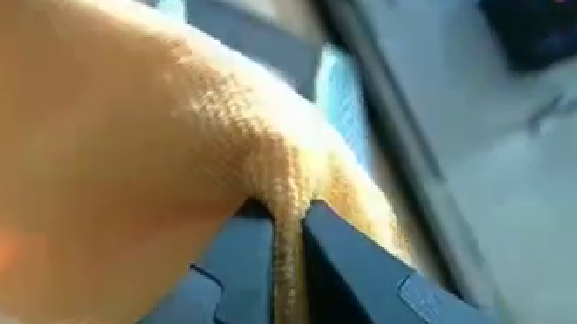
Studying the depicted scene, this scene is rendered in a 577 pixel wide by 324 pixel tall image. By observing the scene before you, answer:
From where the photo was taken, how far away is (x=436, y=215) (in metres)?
0.546

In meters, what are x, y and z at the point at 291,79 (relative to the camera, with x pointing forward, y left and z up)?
(0.459, -0.002, 0.068)

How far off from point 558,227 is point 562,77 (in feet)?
3.186

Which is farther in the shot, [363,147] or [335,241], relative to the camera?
[363,147]

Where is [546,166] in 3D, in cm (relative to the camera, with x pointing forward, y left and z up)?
(275.2, -120.1, -1.6)

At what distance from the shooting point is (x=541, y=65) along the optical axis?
2.868 metres

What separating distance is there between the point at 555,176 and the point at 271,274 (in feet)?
9.735

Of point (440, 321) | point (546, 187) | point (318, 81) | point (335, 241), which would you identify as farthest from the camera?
point (546, 187)

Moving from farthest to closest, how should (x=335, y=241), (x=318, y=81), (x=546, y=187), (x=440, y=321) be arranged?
(x=546, y=187)
(x=318, y=81)
(x=335, y=241)
(x=440, y=321)

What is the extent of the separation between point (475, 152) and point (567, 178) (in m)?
0.734

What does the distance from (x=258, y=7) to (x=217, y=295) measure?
0.448 metres

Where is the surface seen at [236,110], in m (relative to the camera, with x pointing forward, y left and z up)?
(0.108, 0.010, 0.010)

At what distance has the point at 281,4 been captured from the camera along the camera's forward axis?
1.682 ft

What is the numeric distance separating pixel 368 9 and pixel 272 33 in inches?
72.38

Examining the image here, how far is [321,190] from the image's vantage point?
102 mm

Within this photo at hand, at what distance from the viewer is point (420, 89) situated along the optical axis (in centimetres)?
229.1

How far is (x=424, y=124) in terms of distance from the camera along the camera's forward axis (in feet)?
7.322

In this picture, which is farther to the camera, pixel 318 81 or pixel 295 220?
pixel 318 81

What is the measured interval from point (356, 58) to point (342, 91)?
5.6cm

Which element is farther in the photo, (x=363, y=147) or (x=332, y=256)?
(x=363, y=147)

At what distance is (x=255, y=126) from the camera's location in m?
0.104

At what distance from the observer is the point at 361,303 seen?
6.7 cm

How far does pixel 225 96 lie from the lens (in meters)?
0.111
